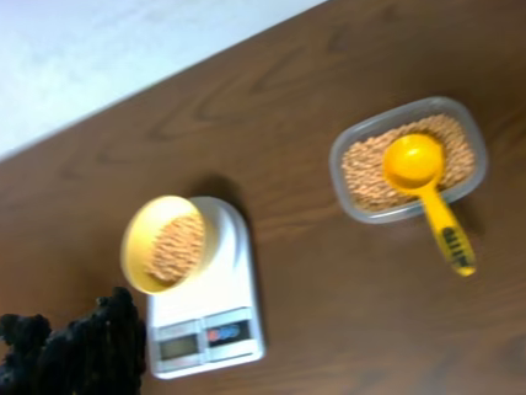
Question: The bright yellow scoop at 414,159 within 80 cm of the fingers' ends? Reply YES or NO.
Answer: YES.

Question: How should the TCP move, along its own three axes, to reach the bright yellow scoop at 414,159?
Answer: Right by 9.6 cm / down by 9.8 cm / forward by 33.1 cm.

